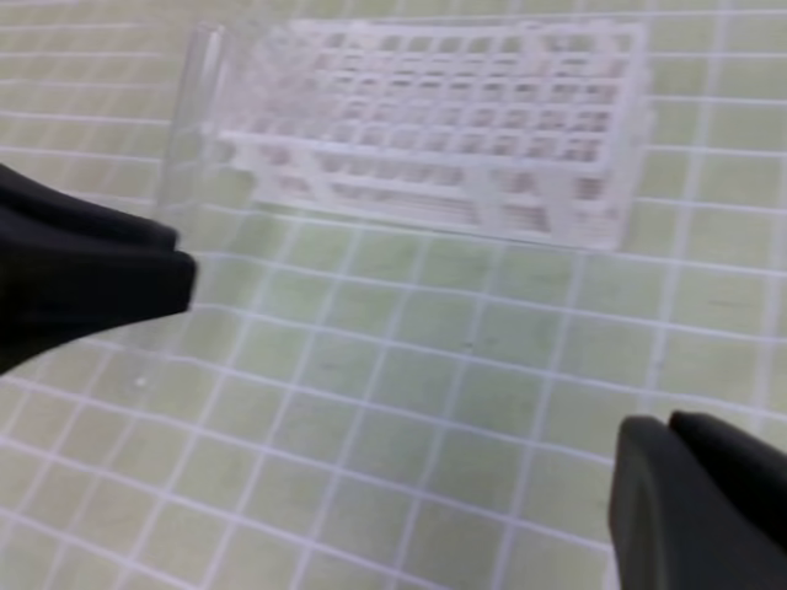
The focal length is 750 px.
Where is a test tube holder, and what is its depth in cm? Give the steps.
Position in the image: (455, 123)
Endpoints: (229, 104), (644, 136)
Size in the image = sqrt((644 - 229)^2 + (136 - 104)^2) = 416 px
Real size: about 25.3 cm
Depth = focal length * real size / size in the image = 750 * 25.3 / 416 = 45.6 cm
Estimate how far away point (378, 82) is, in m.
0.455
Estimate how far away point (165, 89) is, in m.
0.629
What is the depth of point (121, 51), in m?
0.679
